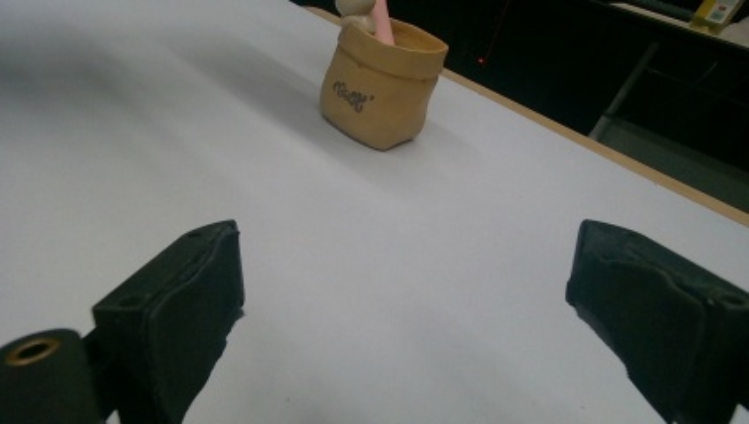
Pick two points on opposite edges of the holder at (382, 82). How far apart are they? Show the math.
True span: about 7.7 cm
Edges: (330, 66), (429, 99)
Span in pixels = sqrt((429 - 330)^2 + (99 - 66)^2) = 104 px
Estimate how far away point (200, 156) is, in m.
0.238
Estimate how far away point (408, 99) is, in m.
0.273
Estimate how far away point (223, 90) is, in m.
0.313
